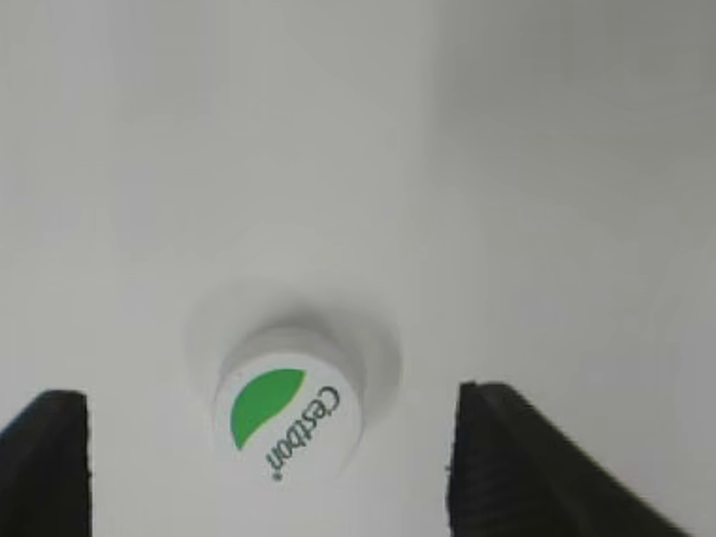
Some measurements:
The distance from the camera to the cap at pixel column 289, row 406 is 0.20 m.
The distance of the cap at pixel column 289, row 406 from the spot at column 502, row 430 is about 0.10 m.
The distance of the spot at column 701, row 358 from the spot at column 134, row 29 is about 0.15 m.
